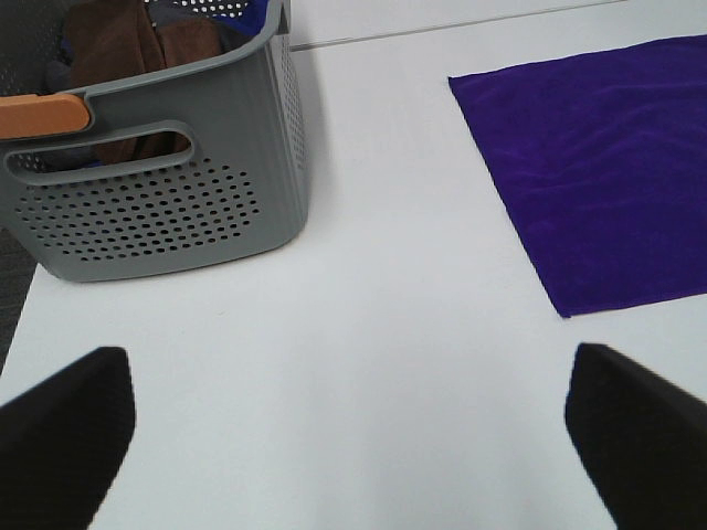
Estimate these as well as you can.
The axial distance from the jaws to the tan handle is 224 mm.
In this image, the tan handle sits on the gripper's left.
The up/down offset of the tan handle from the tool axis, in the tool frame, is 27 mm up.
